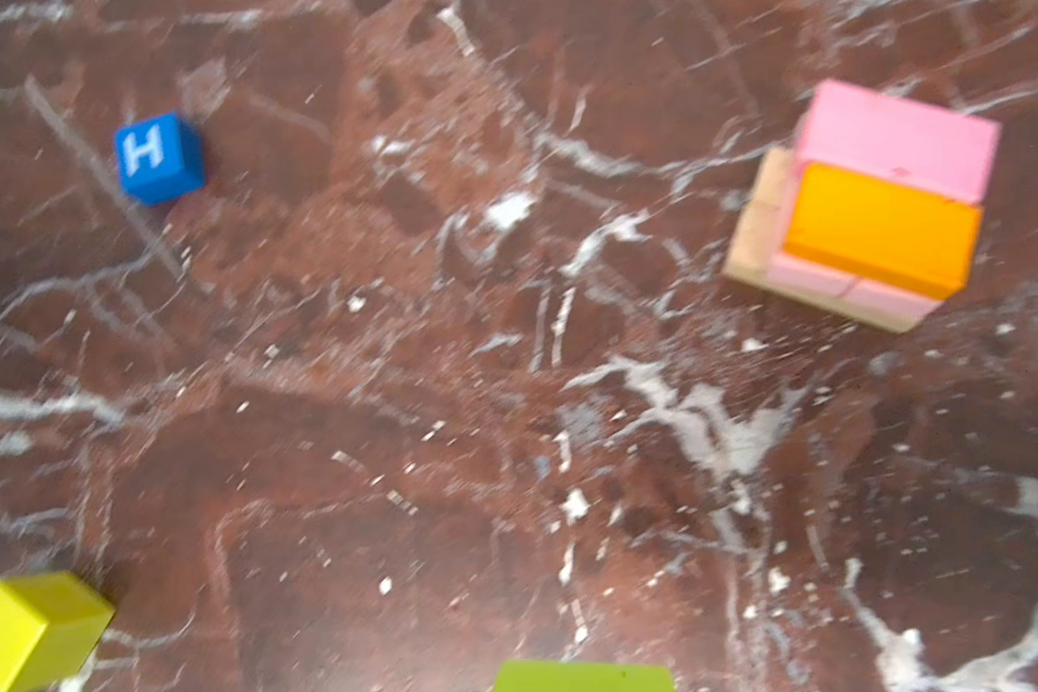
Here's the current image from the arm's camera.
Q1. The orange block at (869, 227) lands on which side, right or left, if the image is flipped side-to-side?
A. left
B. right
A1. A. left

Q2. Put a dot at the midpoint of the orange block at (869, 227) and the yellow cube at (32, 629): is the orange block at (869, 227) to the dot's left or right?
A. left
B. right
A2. B. right

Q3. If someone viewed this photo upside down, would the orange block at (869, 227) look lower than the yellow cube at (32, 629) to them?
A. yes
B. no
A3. A. yes

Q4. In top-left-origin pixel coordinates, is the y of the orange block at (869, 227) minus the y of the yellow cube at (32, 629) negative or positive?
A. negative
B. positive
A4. A. negative

